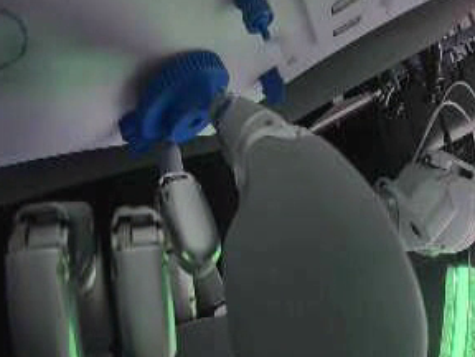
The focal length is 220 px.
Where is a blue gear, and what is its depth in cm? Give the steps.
Pixel: (174, 106)
Edges: (138, 153), (216, 55)
Span in the image = √((216 - 138)² + (153 - 55)²) = 125 px
True span ≈ 7.5 cm
Depth = focal length · true span / span in the image = 220 · 7.5 / 125 = 13.2 cm
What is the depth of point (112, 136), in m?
0.15
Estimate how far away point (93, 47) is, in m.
0.07
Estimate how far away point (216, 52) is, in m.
0.12
